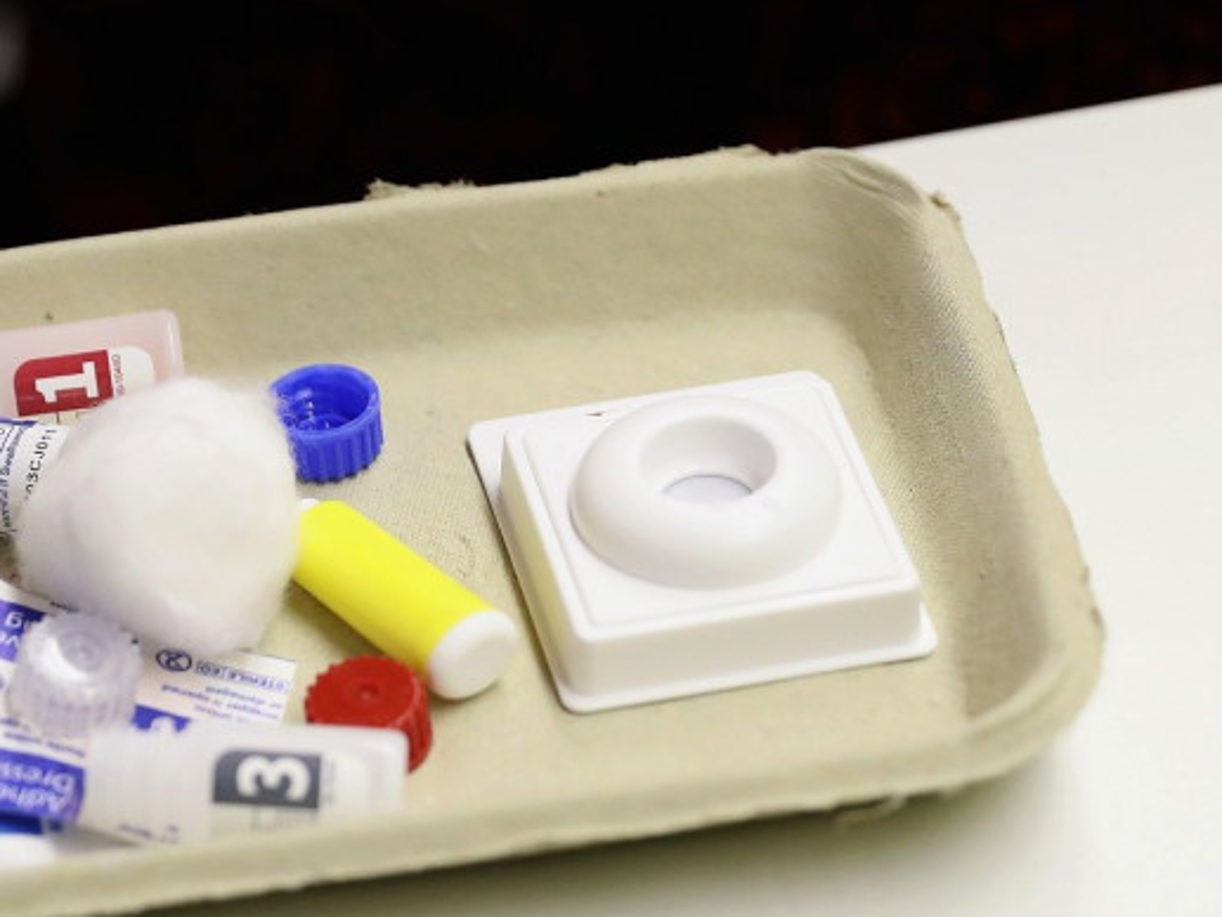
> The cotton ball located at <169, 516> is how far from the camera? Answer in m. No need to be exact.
0.37 m
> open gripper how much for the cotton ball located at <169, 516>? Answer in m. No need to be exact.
0.04 m
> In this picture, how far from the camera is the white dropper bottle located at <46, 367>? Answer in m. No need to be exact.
0.41 m
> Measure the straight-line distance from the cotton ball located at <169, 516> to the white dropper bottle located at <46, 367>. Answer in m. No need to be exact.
0.05 m
